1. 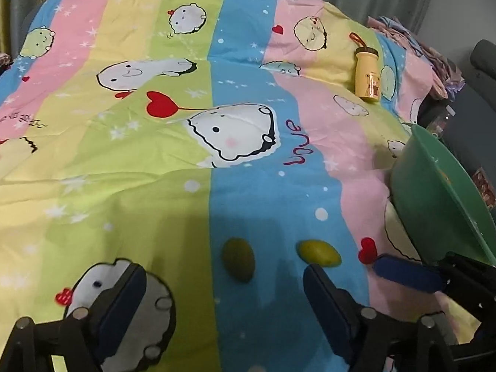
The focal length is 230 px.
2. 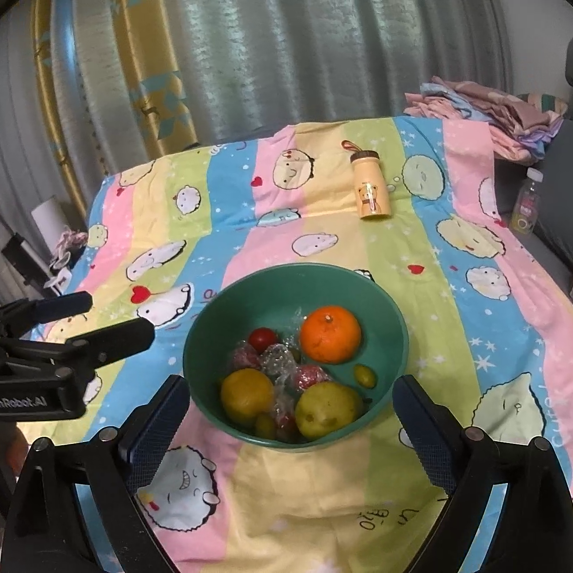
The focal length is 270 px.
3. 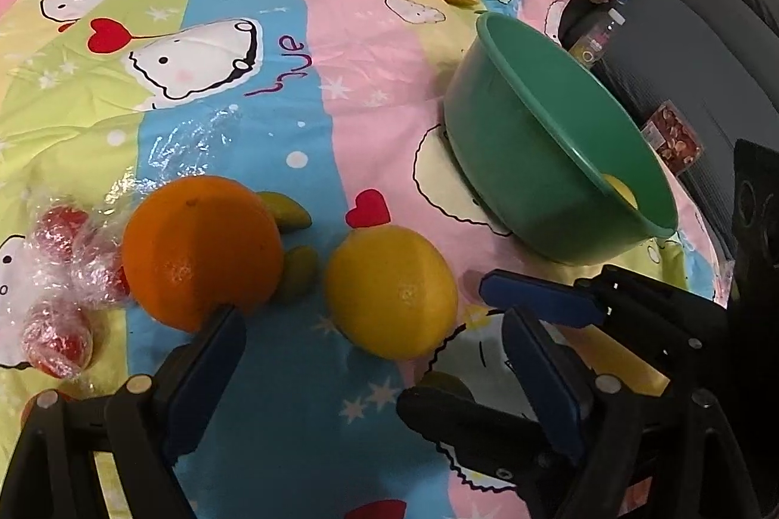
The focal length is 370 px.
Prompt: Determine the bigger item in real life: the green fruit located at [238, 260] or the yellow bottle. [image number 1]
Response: the yellow bottle

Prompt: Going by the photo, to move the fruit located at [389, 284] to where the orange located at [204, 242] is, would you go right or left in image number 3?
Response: left

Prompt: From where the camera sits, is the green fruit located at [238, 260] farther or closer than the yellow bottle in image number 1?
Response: closer

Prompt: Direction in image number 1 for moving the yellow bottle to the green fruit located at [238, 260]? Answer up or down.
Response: down

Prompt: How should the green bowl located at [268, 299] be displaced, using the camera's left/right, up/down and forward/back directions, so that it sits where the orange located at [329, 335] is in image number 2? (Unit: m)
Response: right 0.066 m, down 0.037 m, back 0.054 m

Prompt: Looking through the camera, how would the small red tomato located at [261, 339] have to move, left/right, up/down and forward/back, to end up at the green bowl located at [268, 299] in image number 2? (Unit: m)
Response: right 0.007 m, up 0.046 m, forward 0.015 m

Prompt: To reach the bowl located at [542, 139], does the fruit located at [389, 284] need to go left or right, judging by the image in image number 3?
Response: right

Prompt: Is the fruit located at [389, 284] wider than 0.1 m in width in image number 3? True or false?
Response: false

